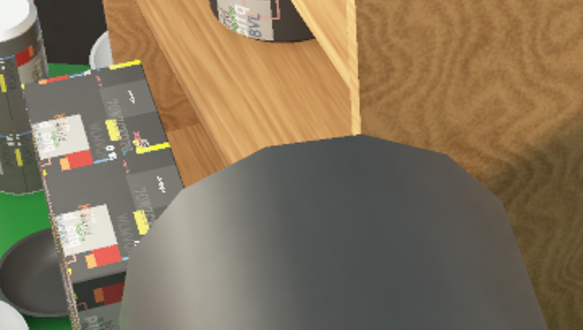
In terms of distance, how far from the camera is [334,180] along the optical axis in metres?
0.369

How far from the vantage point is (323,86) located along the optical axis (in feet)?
2.899

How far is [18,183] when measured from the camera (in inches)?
43.95

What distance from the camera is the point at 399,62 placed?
0.581m

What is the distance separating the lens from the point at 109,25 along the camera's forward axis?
1.084 meters

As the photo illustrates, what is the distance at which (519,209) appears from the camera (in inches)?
25.61

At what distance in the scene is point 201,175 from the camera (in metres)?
1.120

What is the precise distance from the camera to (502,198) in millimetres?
643

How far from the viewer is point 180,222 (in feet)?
1.239
